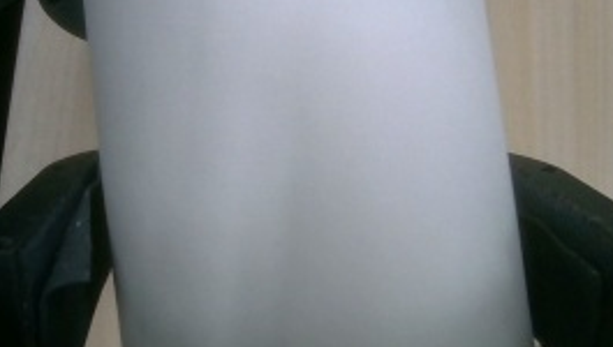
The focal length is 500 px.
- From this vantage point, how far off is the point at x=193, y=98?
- About 5.9cm
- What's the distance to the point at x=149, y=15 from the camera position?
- About 6.0cm
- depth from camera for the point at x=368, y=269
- About 6.1cm
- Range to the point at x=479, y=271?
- About 6.6cm
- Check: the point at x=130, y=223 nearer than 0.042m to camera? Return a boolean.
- False
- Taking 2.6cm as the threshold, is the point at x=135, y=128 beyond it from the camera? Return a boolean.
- True
